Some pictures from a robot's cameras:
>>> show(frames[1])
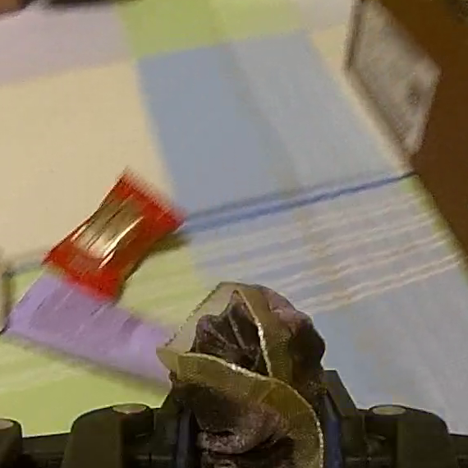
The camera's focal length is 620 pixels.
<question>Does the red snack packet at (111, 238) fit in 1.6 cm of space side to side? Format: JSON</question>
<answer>{"result": false}</answer>
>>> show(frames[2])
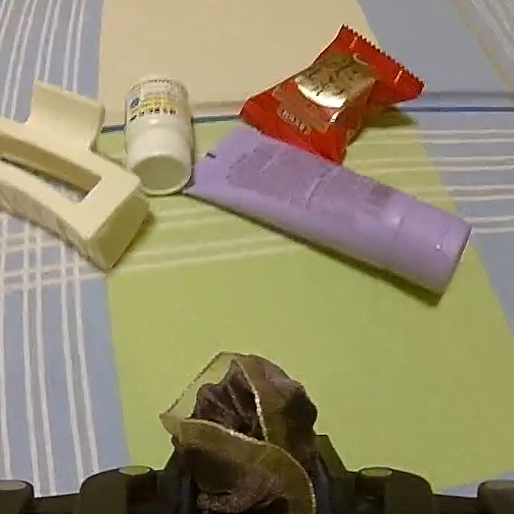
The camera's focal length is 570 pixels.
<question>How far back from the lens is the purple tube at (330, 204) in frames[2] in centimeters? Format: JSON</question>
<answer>{"result_cm": 19.8}</answer>
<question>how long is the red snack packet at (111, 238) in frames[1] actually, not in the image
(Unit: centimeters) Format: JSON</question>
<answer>{"result_cm": 6.8}</answer>
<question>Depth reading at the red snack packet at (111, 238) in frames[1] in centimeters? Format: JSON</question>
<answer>{"result_cm": 31.7}</answer>
